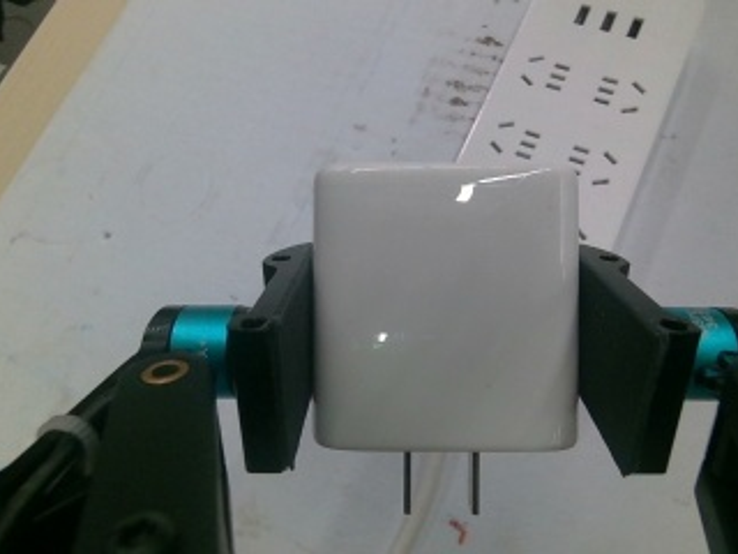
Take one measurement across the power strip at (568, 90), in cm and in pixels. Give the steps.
Physical span: about 8.5 cm
Edges: (502, 64), (659, 127)
Span in the image = sqrt((659 - 502)^2 + (127 - 64)^2) = 169 px
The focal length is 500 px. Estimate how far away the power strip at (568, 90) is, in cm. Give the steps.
Depth = focal length * physical span / span in the image = 500 * 8.5 / 169 = 25.1 cm
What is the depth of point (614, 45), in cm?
25.8
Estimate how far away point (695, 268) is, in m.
0.250
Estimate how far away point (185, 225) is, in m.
0.306
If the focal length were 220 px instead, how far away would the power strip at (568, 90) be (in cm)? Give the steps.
Depth = focal length * physical span / span in the image = 220 * 8.5 / 169 = 11.1 cm
